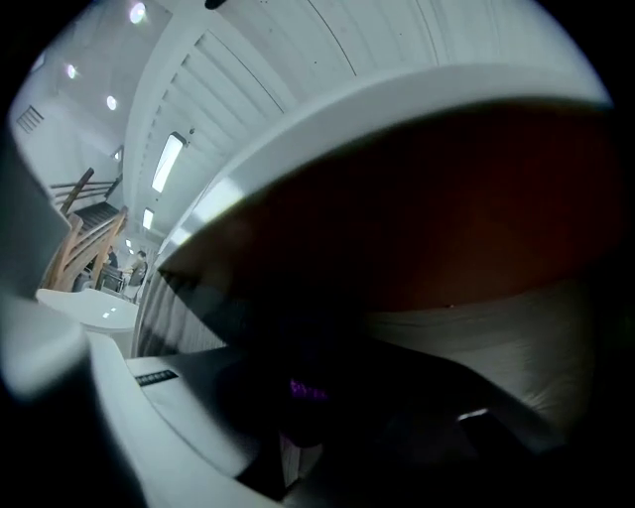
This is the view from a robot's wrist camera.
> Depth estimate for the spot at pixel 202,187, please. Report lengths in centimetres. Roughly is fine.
182 centimetres
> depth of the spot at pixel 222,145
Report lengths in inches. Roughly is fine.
52 inches
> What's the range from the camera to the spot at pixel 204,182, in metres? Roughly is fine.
1.75 metres
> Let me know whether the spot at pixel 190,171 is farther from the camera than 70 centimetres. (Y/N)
Y
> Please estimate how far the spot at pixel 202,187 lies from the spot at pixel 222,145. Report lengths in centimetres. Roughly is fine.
85 centimetres
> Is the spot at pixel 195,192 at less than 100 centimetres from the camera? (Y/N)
N
